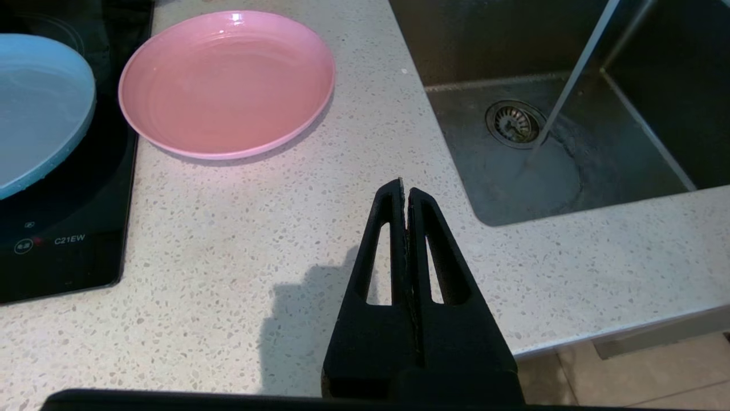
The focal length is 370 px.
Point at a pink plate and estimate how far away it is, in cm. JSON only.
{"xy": [227, 81], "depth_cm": 36.5}
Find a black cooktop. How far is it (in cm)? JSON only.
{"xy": [63, 228], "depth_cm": 27.8}
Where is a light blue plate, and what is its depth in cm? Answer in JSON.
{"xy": [39, 109], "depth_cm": 32.6}
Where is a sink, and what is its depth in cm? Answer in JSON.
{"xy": [570, 131], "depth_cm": 65.1}
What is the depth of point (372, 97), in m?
0.360
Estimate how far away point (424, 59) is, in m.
0.636
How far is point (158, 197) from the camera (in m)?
0.296
